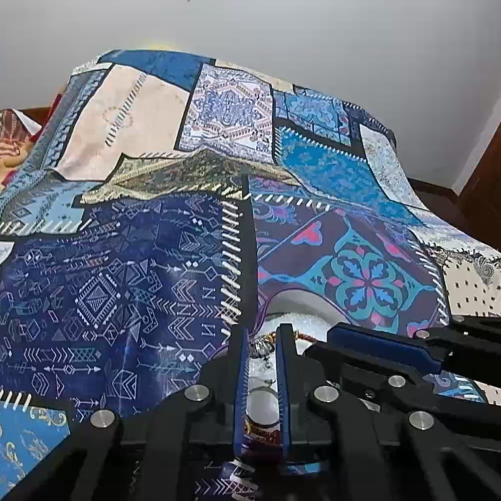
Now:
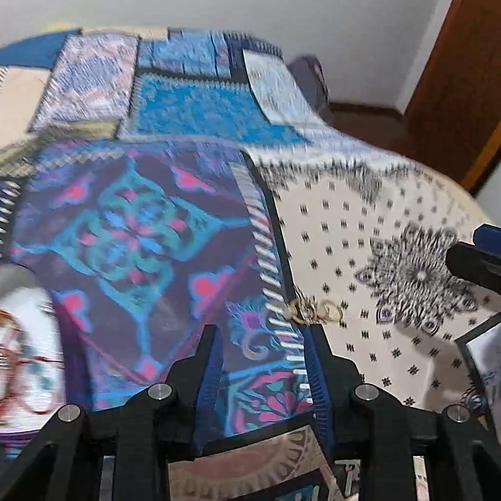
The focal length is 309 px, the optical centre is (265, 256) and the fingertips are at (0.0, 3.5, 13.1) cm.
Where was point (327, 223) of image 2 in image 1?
[468, 297]
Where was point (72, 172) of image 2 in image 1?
[296, 213]
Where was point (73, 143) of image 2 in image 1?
[270, 181]
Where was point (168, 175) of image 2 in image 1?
[377, 239]
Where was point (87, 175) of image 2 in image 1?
[314, 221]
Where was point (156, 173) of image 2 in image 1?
[368, 236]
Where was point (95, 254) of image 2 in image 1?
[341, 294]
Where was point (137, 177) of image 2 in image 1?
[357, 235]
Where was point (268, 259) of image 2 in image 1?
[444, 318]
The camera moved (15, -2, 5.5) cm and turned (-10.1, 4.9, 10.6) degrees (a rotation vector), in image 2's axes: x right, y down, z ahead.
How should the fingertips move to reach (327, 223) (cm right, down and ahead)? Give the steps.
In image 1: (468, 297)
Lens distortion: too large to triangulate
Depth by eye ≈ 25.1 cm
Right of the camera ≈ 5.2 cm
Down from the camera ≈ -2.7 cm
Offset = (right, down, depth) - fingertips = (5.2, -2.7, 25.1) - (0.0, 3.5, 13.1) = (5.2, -6.2, 12.0) cm
Is that point where the fingertips would close? no
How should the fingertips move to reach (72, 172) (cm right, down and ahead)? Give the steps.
In image 1: (296, 213)
Lens distortion: too large to triangulate
Depth by eye ≈ 20.8 cm
Right of the camera ≈ -15.5 cm
Down from the camera ≈ -6.8 cm
Offset = (right, down, depth) - fingertips = (-15.5, -6.8, 20.8) - (0.0, 3.5, 13.1) = (-15.5, -10.3, 7.7) cm
Is that point where the fingertips would close? no
